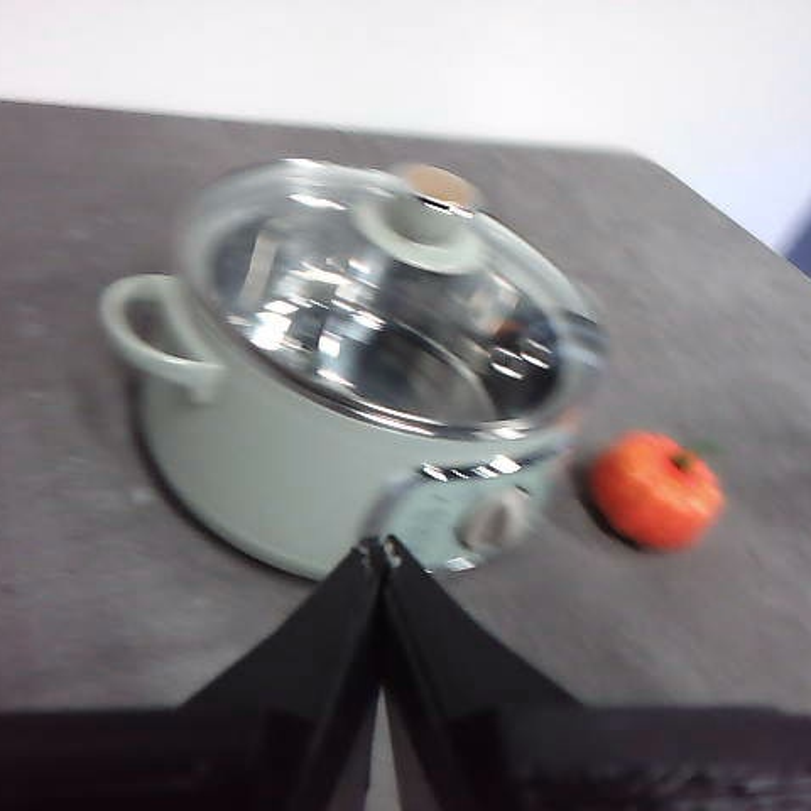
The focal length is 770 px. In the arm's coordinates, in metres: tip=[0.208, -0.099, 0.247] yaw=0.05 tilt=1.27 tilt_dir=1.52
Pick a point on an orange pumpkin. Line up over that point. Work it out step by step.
Orange pumpkin: pixel (658, 490)
Spot straight below the gripper: below the image
Gap right in the image ≈ 0.242 m
Gap up in the image ≈ 0.264 m
Image right, in the arm's axes = (cos(yaw), sin(yaw)) = (cos(0.05), sin(0.05)) = (0.999, 0.050)
Image up, in the arm's axes = (-sin(yaw), cos(yaw)) = (-0.050, 0.999)
Move = gap right × image right + gap up × image up = 0.242 × (0.999, 0.050) + 0.264 × (-0.050, 0.999) = (0.229, 0.276) m
Goal = tip + move = (0.208, -0.099) + (0.229, 0.276) = (0.437, 0.177) m
Distance to move = √(0.229² + 0.276²) = 0.359 m
Lined up before the move (within 0.02 m)? 0.359 ≥ 0.02, so no
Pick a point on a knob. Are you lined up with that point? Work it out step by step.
Knob: pixel (495, 524)
Spot straight below the gripper: below the image
Gap right in the image ≈ 0.102 m
Gap up in the image ≈ 0.166 m
Image right, in the arm's axes = (cos(yaw), sin(yaw)) = (cos(0.05), sin(0.05)) = (0.999, 0.050)
Image up, in the arm's axes = (-sin(yaw), cos(yaw)) = (-0.050, 0.999)
Move = gap right × image right + gap up × image up = 0.102 × (0.999, 0.050) + 0.166 × (-0.050, 0.999) = (0.094, 0.171) m
Goal = tip + move = (0.208, -0.099) + (0.094, 0.171) = (0.302, 0.072) m
Distance to move = √(0.094² + 0.171²) = 0.195 m
Lined up (within 0.02 m)? 0.195 ≥ 0.02, so no
